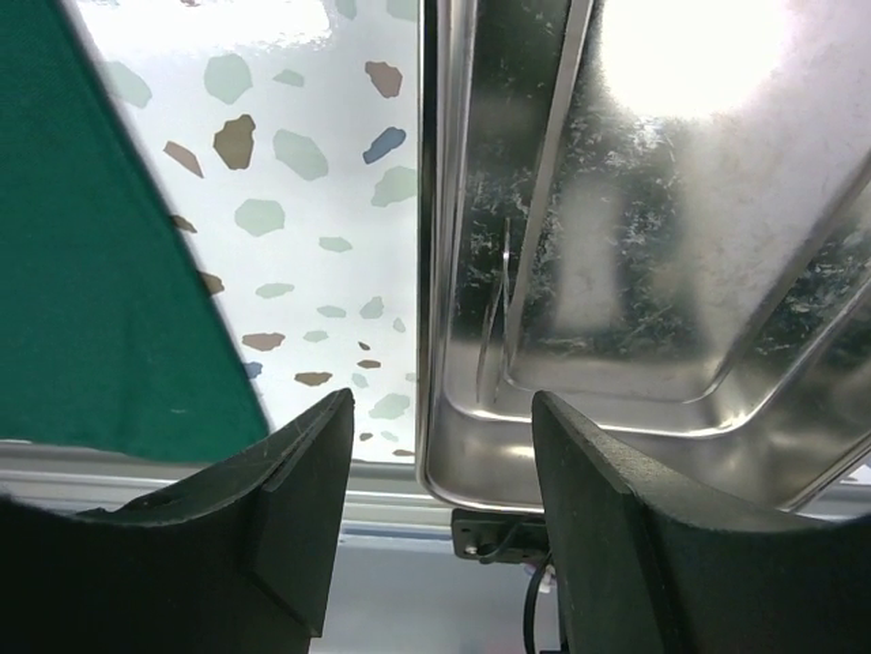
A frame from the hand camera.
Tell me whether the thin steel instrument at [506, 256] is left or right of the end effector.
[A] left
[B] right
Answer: B
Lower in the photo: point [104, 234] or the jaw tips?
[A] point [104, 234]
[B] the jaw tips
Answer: B
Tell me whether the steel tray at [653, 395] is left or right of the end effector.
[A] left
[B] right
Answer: B
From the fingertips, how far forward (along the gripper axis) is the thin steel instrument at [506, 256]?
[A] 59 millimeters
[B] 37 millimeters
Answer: A
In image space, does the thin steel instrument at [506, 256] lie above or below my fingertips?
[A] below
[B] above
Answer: B
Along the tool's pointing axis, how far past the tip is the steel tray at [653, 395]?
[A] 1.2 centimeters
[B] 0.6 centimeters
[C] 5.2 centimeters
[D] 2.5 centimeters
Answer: C
